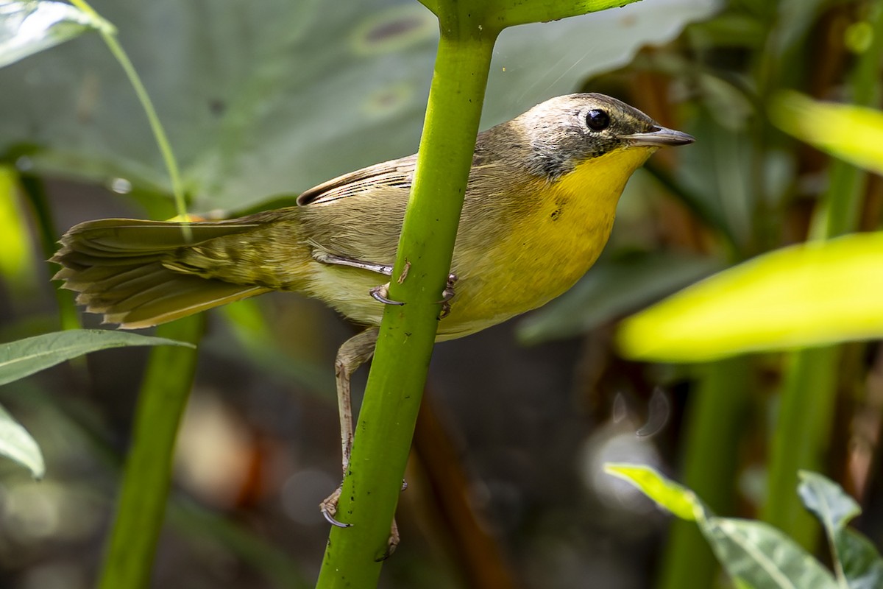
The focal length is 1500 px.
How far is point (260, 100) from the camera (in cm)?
34.4
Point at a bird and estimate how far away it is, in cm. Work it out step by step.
Pixel: (359, 234)
Opposite edges: (76, 300), (690, 141)
Apparent size = sqrt((690 - 76)^2 + (300 - 141)^2) = 634 px
Actual size ≈ 11.7 cm
Depth = focal length * actual size / apparent size = 1500 * 11.7 / 634 = 27.7 cm
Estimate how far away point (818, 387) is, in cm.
41.1
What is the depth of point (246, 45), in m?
0.370
